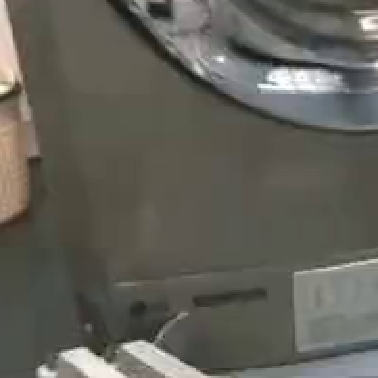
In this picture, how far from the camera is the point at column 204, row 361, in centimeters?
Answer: 70.8cm.
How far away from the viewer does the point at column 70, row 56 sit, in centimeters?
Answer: 56.5cm.
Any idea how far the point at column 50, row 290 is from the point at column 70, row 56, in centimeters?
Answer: 46.7cm.
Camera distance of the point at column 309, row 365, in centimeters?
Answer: 71.2cm.
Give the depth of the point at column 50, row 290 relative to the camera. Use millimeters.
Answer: 945mm.
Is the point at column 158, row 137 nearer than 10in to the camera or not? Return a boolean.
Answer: False
